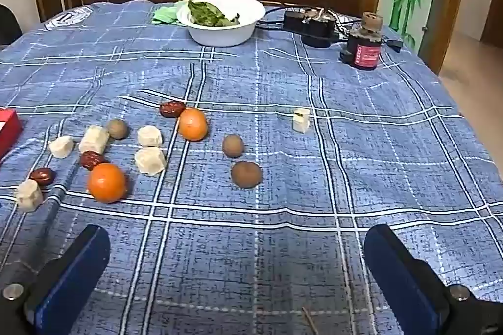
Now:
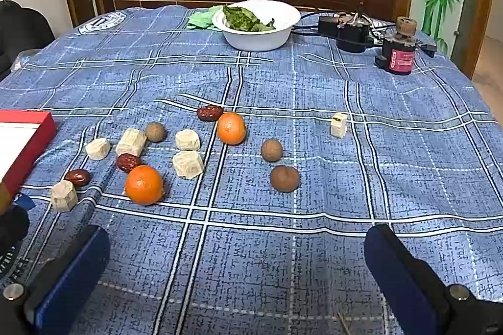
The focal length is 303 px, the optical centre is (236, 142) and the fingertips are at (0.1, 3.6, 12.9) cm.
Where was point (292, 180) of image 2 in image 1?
[254, 175]
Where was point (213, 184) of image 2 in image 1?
[175, 181]
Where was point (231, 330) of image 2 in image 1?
[197, 327]
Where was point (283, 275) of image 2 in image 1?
[246, 271]
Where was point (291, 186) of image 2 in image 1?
[252, 181]
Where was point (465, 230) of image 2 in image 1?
[430, 223]
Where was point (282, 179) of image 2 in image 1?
[243, 174]
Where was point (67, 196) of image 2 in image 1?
[32, 195]
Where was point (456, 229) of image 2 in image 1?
[421, 222]
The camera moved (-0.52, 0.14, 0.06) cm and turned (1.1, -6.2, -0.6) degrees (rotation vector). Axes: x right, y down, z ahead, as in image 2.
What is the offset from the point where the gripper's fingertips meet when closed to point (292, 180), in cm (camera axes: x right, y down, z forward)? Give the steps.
Match in image 1: (254, 175)
Lens distortion: small
Corrected for the turn = (254, 175) rotated by (-1.1, 6.2, 0.6) degrees = (287, 182)
Disparity in x = 287 - 292 = -5 px, too small to triangulate
Estimated depth ~ 23.7 cm
Right of the camera = (x - centre x) * depth / focal length = (292 - 236) * 23.7 / 303 = 4.4 cm
Down from the camera = (y - centre y) * depth / focal length = (180 - 142) * 23.7 / 303 = 3.0 cm
Offset = (right, down, depth) - fingertips = (4.4, 3.0, 23.7) - (0.1, 3.6, 12.9) = (4.3, -0.6, 10.8) cm
If I closed now, would that point be between the fingertips? no
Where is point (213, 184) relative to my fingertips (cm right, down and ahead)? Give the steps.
Match in image 1: (175, 181)
Lens distortion: small
Corrected for the turn = (175, 181) rotated by (-1.1, 6.2, 0.6) degrees = (208, 186)
Disparity in x = 208 - 213 = -5 px, too small to triangulate
Estimated depth ~ 25.5 cm
Right of the camera = (x - centre x) * depth / focal length = (213 - 236) * 25.5 / 303 = -1.9 cm
Down from the camera = (y - centre y) * depth / focal length = (184 - 142) * 25.5 / 303 = 3.5 cm
Offset = (right, down, depth) - fingertips = (-1.9, 3.5, 25.5) - (0.1, 3.6, 12.9) = (-2.0, -0.1, 12.6) cm
If I closed now, would that point be between the fingertips? no
